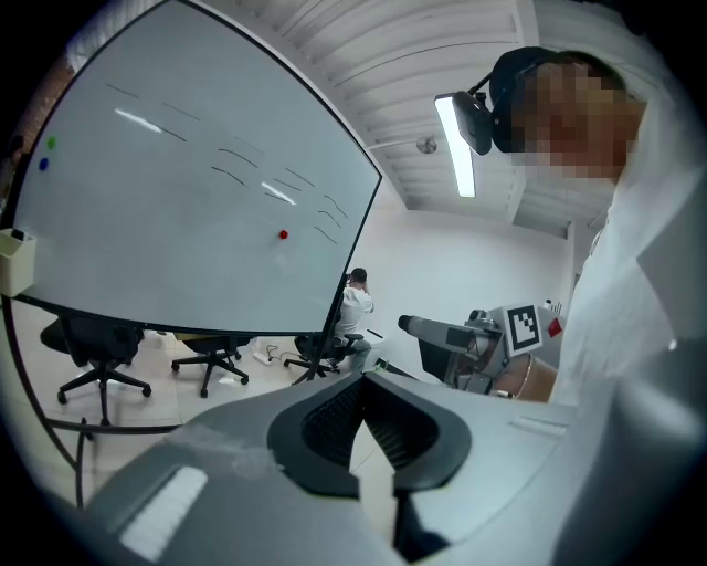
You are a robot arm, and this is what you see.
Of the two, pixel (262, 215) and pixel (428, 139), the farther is pixel (428, 139).
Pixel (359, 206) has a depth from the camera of 0.78 m.
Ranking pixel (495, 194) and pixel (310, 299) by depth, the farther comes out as pixel (495, 194).
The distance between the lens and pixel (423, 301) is 2.32 m.
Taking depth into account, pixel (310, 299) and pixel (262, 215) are 0.40 m apart.
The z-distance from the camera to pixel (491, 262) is 2.00 m.
